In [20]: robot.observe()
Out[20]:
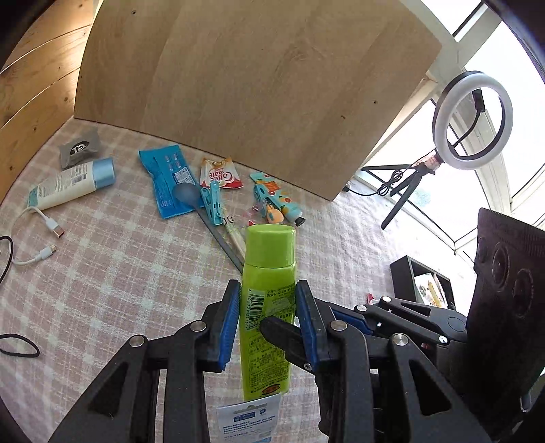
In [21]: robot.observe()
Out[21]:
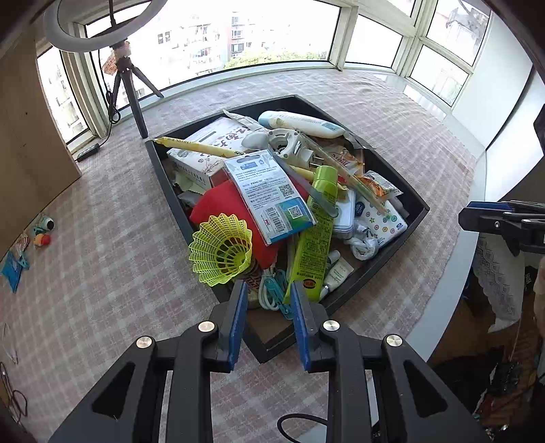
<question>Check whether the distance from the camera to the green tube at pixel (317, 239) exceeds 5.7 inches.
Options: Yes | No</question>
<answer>Yes</answer>
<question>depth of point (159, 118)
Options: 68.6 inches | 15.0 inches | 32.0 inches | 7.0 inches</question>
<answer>15.0 inches</answer>
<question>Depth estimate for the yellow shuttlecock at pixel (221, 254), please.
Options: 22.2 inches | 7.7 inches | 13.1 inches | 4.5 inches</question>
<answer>7.7 inches</answer>
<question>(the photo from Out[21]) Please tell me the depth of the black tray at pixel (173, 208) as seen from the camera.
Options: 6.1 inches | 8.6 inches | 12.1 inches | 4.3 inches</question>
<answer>8.6 inches</answer>
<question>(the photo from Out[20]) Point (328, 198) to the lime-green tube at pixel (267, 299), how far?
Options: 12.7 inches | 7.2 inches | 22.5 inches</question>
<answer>12.7 inches</answer>
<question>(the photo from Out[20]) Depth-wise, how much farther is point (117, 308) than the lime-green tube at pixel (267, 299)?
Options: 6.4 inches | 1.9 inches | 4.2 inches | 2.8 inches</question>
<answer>1.9 inches</answer>
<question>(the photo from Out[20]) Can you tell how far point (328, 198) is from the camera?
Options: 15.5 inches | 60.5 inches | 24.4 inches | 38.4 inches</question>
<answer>15.5 inches</answer>
